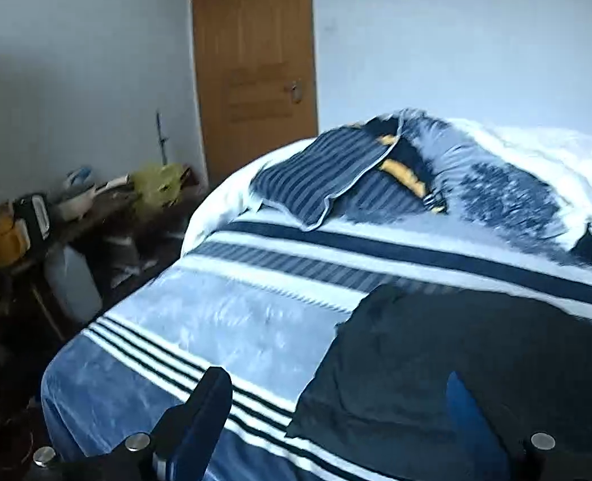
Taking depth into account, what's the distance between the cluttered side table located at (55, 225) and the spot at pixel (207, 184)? 158 centimetres
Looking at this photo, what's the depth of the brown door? 218 centimetres
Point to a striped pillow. (333, 180)
